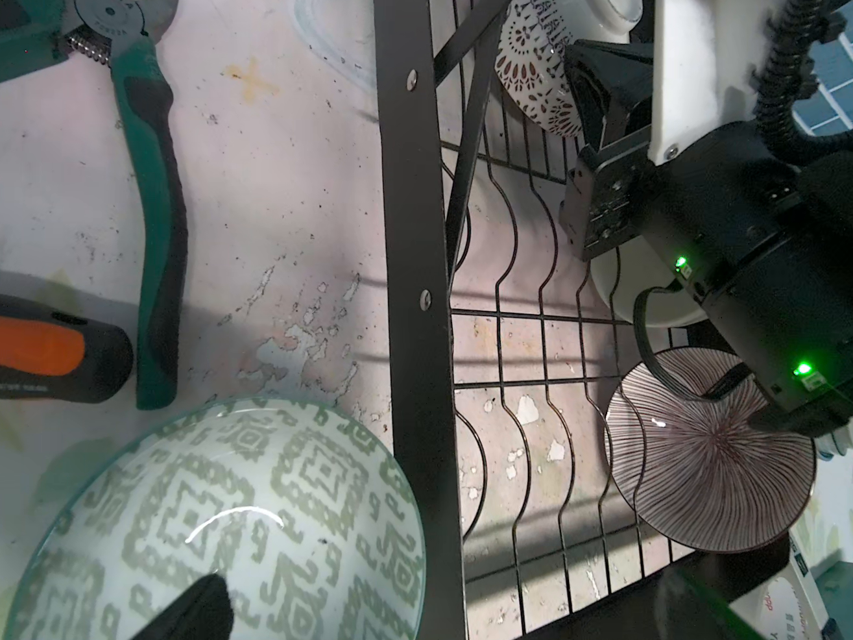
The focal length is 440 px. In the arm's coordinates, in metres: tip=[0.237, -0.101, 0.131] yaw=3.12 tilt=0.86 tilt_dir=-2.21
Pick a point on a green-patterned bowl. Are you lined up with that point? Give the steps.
Green-patterned bowl: pixel (263, 492)
Where the gripper would land if lowered straight down: (287, 516)
Gap right in the image ≈ -0.010 m
Gap up in the image ≈ 0.010 m
Image right, in the arm's axes = (cos(yaw), sin(yaw)) = (cos(3.12), sin(3.12)) = (-1.000, 0.022)
Image up, in the arm's axes = (-sin(yaw), cos(yaw)) = (-0.022, -1.000)
Move = gap right * image right + gap up * image up = -0.010 * (-1.000, 0.022) + 0.010 * (-0.022, -1.000) = (0.010, -0.010) m
Goal = tip + move = (0.237, -0.101) + (0.010, -0.010) = (0.247, -0.111) m
Length of the move = sqrt(0.010^2 + (-0.010)^2) = 0.014 m
Lined up (within 0.02 m)? 0.014 < 0.02, so yes
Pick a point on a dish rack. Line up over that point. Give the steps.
Dish rack: pixel (514, 354)
Where the gripper would land if lowered straight down: (287, 516)
Gap right in the image ≈ 0.139 m
Gap up in the image ≈ 0.076 m
Image right, in the arm's axes = (cos(yaw), sin(yaw)) = (cos(3.12), sin(3.12)) = (-1.000, 0.022)
Image up, in the arm's axes = (-sin(yaw), cos(yaw)) = (-0.022, -1.000)
Move = gap right * image right + gap up * image up = 0.139 * (-1.000, 0.022) + 0.076 * (-0.022, -1.000) = (-0.141, -0.073) m
Goal = tip + move = (0.237, -0.101) + (-0.141, -0.073) = (0.096, -0.174) m
Length of the move = sqrt((-0.141)^2 + (-0.073)^2) = 0.159 m
Lined up before the move (within 0.02 m)? 0.159 >= 0.02, so no
